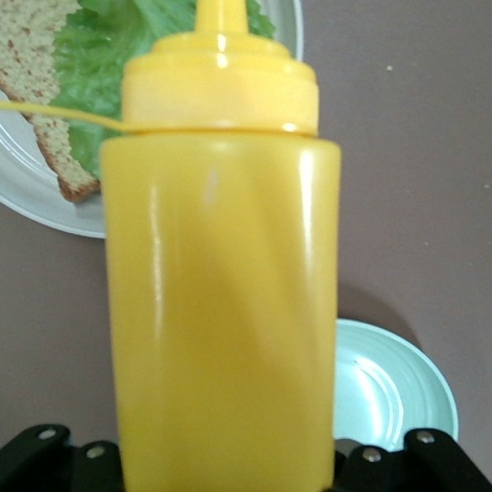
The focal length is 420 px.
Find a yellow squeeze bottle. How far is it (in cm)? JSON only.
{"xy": [221, 194], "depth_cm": 6.8}
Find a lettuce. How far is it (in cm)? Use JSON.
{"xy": [106, 32], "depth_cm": 19.2}
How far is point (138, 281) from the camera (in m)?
0.072
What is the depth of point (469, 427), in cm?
32.2
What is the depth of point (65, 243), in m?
0.259
